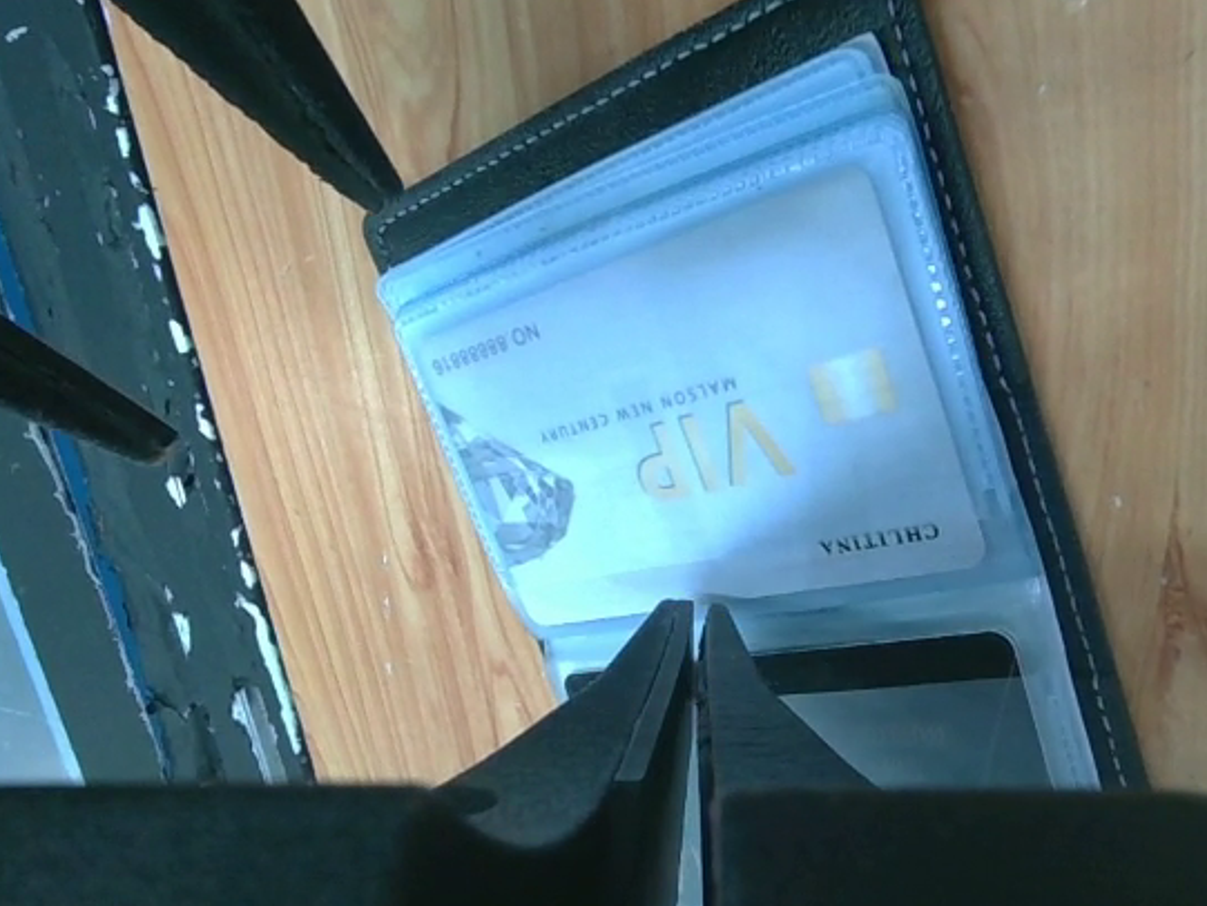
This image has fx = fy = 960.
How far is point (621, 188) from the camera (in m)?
0.14
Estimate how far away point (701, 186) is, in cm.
13.1
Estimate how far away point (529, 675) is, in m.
0.19
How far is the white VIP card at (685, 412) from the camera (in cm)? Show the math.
Real span ≈ 5.5 cm
Endpoints: (635, 249), (743, 596)
Span in the image = √((743 − 635)² + (596 − 249)²) = 363 px
Depth = focal length × real span ÷ span in the image = 960 × 5.5 ÷ 363 = 14.5 cm
